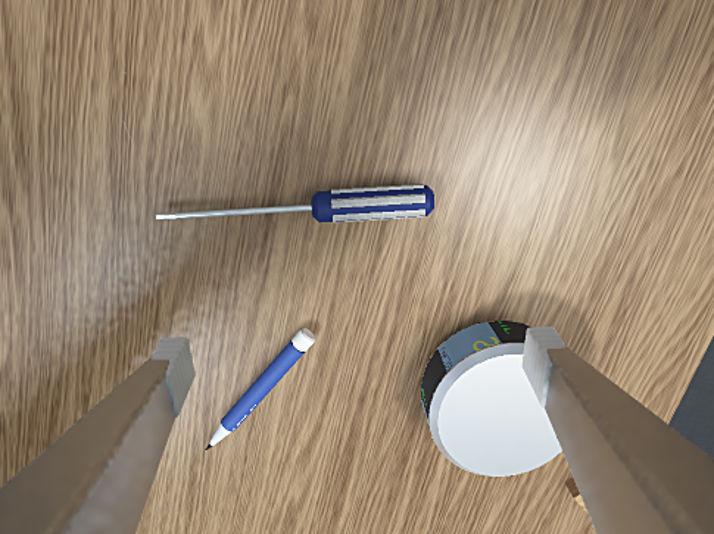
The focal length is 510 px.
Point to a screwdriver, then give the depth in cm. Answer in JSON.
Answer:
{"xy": [343, 205], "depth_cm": 25.0}

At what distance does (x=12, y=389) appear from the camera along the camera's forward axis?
0.965 ft

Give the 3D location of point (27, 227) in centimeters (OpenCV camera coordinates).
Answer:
(-17.0, -2.1, 26.3)

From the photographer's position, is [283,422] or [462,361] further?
[283,422]

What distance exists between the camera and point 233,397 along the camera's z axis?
0.995 feet

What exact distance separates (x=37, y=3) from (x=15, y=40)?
20 mm

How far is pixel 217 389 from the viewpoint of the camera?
0.987ft

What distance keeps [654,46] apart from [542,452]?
21.6 centimetres

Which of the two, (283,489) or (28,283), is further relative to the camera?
(283,489)

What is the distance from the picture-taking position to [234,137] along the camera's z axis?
0.828ft

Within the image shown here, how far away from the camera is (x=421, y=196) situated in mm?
251

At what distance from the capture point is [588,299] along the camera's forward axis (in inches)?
11.52

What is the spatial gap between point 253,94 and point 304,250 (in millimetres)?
82

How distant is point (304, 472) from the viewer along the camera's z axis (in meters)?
0.324

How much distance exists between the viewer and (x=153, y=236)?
0.268m

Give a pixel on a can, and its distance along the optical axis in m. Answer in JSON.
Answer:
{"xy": [486, 402], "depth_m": 0.271}

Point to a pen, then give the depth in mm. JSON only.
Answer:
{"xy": [264, 384], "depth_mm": 289}

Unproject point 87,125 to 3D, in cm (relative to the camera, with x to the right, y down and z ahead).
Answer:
(-13.1, -6.9, 24.7)

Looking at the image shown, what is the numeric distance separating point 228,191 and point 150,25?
8.3 centimetres

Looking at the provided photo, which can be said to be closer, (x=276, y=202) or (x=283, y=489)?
(x=276, y=202)
